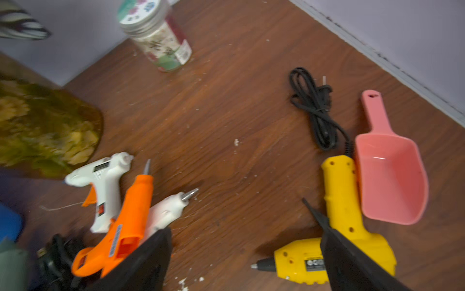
Along where the gripper points, the separation between its tips and the orange glue gun at pixel (x=102, y=258) is 49 mm.
The horizontal offset in the image from the tool tip to the orange glue gun at pixel (x=102, y=258) is 162 mm to the left.
In the pointing direction, the distance still to close between the jaws and the pink scoop at pixel (x=393, y=178) is 84 mm.
In the photo, the pink scoop at pixel (x=393, y=178) is found to the right of the gripper.
Aligning the fingers with the orange glue gun at pixel (x=102, y=258), as seen in the wrist camera, takes a vertical move of 100 mm down.
